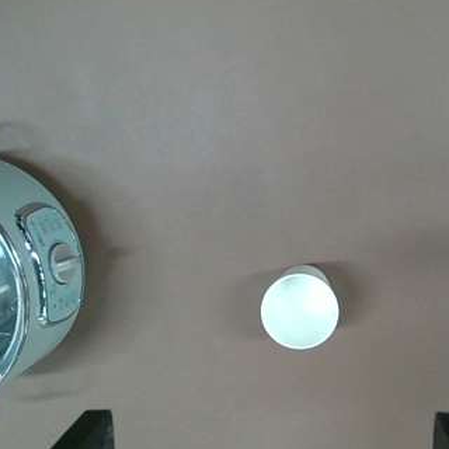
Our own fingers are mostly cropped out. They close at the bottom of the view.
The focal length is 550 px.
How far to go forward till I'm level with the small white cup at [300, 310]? The small white cup at [300, 310] is 0.349 m ahead.
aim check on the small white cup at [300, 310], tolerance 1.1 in no
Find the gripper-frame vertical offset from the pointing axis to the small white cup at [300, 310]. The up/down move of the end effector in its own frame that lines it up with the small white cup at [300, 310] is 0.039 m down.
